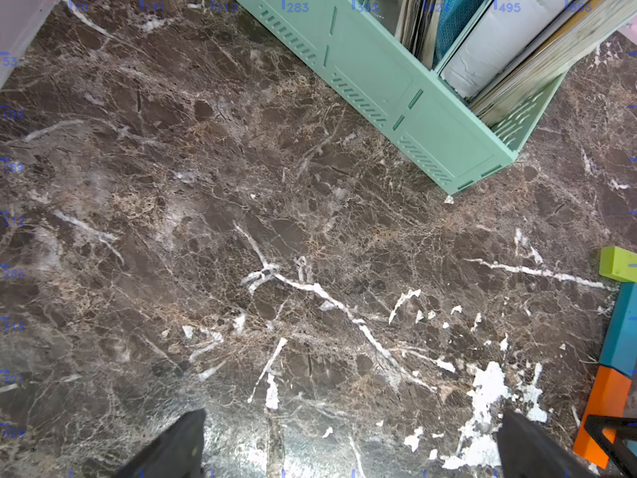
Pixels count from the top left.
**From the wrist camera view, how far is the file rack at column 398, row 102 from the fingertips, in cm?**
23.1

